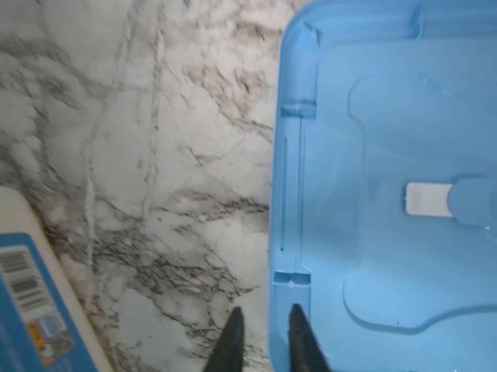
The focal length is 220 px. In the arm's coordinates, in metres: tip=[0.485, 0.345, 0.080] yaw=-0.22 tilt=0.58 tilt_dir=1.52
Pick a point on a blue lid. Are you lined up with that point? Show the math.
Blue lid: pixel (437, 280)
Spot straight below the gripper: (269, 281)
Gap right in the image ≈ 0.106 m
Gap up in the image ≈ 0.004 m
Image right, in the arm's axes = (cos(yaw), sin(yaw)) = (cos(-0.22), sin(-0.22)) = (0.976, -0.218)
Image up, in the arm's axes = (-sin(yaw), cos(yaw)) = (0.218, 0.976)
Move = gap right * image right + gap up * image up = 0.106 * (0.976, -0.218) + 0.004 * (0.218, 0.976) = (0.104, -0.019) m
New position = tip + move = (0.485, 0.345) + (0.104, -0.019) = (0.589, 0.326) m
Length of the move = sqrt(0.104^2 + (-0.019)^2) = 0.106 m
Lined up (within 0.02 m)? 0.106 >= 0.02, so no
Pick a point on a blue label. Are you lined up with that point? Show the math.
Blue label: pixel (20, 355)
Spot straight below the gripper: (269, 281)
Gap right in the image ≈ -0.130 m
Gap up in the image ≈ -0.028 m
Image right, in the arm's axes = (cos(yaw), sin(yaw)) = (cos(-0.22), sin(-0.22)) = (0.976, -0.218)
Image up, in the arm's axes = (-sin(yaw), cos(yaw)) = (0.218, 0.976)
Move = gap right * image right + gap up * image up = -0.130 * (0.976, -0.218) + (-0.028) * (0.218, 0.976) = (-0.133, 0.001) m
New position = tip + move = (0.485, 0.345) + (-0.133, 0.001) = (0.352, 0.346) m
Length of the move = sqrt((-0.133)^2 + 0.001^2) = 0.133 m
Lined up (within 0.02 m)? 0.133 >= 0.02, so no
